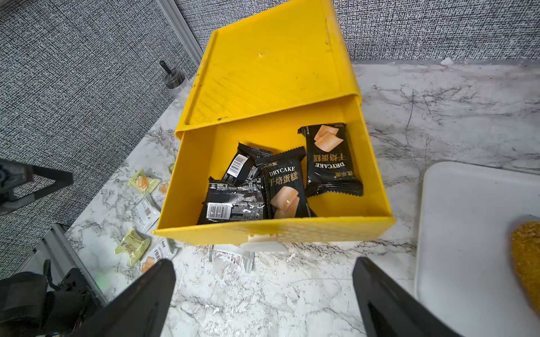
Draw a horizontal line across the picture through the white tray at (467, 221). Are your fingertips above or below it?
below
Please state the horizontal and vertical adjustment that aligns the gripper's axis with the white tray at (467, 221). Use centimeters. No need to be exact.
29 centimeters right, then 10 centimeters down
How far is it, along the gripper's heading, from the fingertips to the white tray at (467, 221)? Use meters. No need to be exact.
around 0.14 meters
